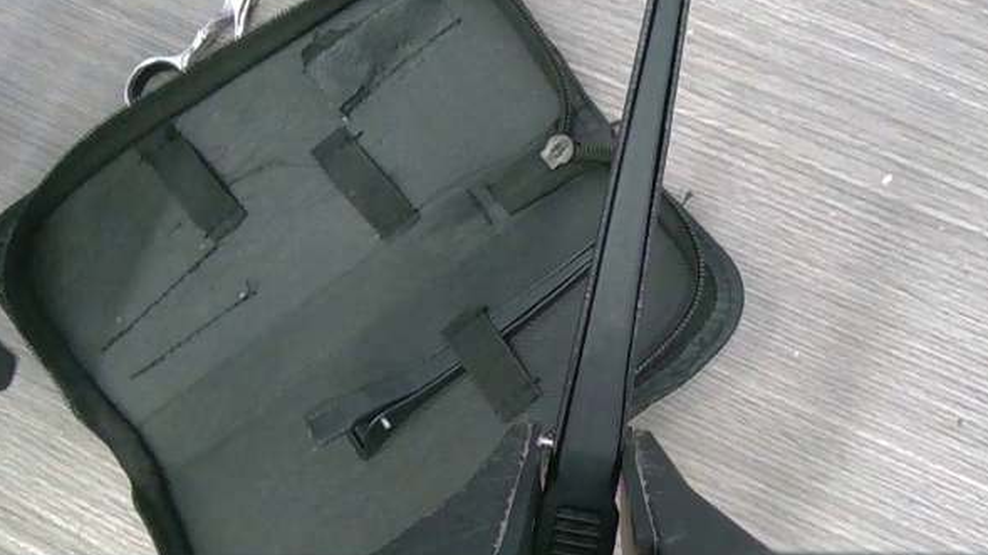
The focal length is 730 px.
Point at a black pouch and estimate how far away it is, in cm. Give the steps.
Pixel: (287, 260)
Edge pixels: (94, 430), (593, 108)
Apparent span = sqrt((593 - 94)**2 + (430 - 108)**2) = 594 px
Real span ~ 21.5 cm
Distance from the camera = focal length * real span / apparent span = 730 * 21.5 / 594 = 26.4 cm
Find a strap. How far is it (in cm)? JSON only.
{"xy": [170, 155], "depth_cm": 27.0}
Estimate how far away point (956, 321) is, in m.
0.26
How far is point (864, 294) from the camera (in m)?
0.26
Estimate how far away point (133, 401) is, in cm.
26.5
